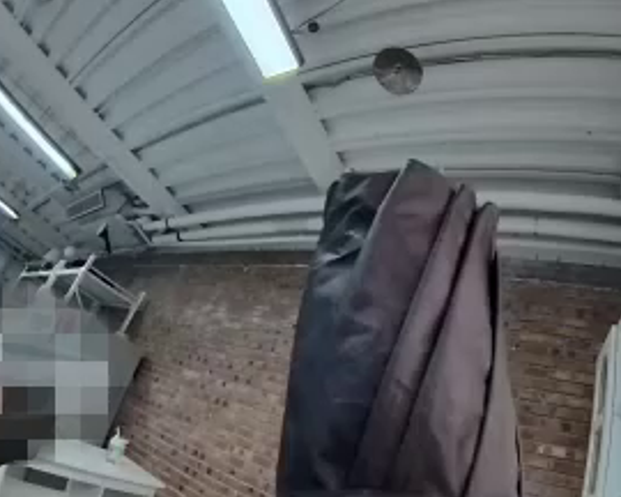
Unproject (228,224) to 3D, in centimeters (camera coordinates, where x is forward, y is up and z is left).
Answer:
(280.0, 19.1, 62.0)

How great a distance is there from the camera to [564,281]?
1473 mm

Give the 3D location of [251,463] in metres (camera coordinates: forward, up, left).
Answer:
(1.672, -1.121, 0.374)

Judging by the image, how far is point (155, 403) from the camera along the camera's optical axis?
237.8 centimetres

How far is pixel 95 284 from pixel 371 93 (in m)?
2.703

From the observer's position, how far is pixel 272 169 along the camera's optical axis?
8.597ft

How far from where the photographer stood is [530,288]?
1544mm

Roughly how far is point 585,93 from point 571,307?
101.2 cm

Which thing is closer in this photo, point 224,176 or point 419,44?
point 419,44

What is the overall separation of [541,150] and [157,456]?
2.946 metres

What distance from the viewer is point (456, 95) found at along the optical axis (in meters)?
1.602

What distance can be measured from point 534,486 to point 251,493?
4.641 ft

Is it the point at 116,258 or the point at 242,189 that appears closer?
the point at 242,189

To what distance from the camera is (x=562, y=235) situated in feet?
4.567

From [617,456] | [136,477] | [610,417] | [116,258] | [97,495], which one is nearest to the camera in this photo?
[617,456]

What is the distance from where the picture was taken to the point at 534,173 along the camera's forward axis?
166.1cm

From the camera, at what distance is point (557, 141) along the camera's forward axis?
150.1 centimetres

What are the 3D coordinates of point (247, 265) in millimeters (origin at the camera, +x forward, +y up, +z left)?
(2808, -125, 491)

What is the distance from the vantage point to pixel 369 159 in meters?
2.195

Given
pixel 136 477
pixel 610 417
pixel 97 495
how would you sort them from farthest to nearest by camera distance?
1. pixel 136 477
2. pixel 97 495
3. pixel 610 417

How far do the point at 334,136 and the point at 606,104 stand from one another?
4.787ft

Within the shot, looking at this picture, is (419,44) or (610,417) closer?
(610,417)

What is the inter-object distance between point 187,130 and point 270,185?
0.731 meters
